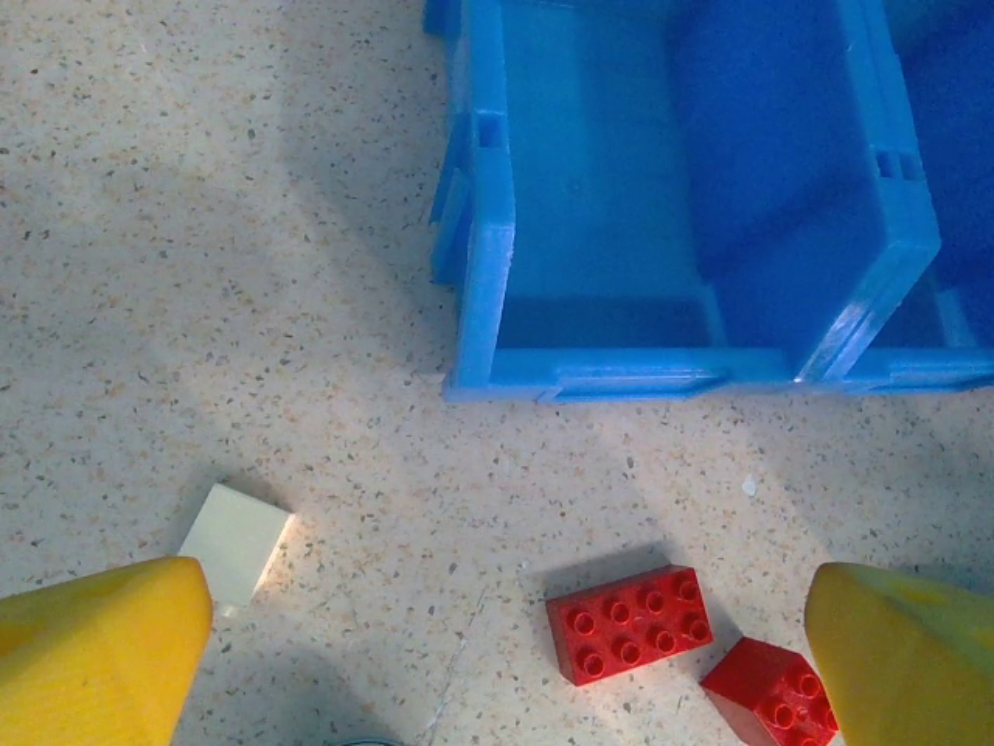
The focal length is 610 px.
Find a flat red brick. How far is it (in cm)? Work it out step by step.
Position in the image: (629, 622)
Edge pixels: (555, 645), (705, 604)
Apparent size = √((705 − 555)² + (645 − 604)²) = 156 px
True size ≈ 6.7 cm
Distance = focal length × true size / apparent size = 610 × 6.7 / 156 = 26.2 cm
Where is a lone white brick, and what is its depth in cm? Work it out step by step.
Position in the image: (233, 541)
Edge pixels: (191, 528), (269, 566)
Apparent size = √((269 − 191)² + (566 − 528)²) = 87 px
True size ≈ 3.2 cm
Distance = focal length × true size / apparent size = 610 × 3.2 / 87 = 22.4 cm
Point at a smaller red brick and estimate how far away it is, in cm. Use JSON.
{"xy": [769, 692], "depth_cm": 23.5}
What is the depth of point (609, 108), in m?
0.32
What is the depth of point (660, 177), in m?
0.32
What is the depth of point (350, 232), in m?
0.28
